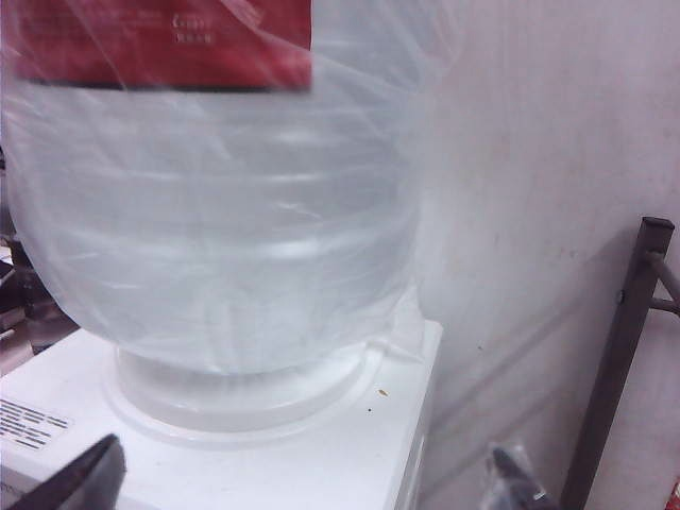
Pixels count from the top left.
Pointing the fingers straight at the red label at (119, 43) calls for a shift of 0.09 m to the left and 0.05 m up.
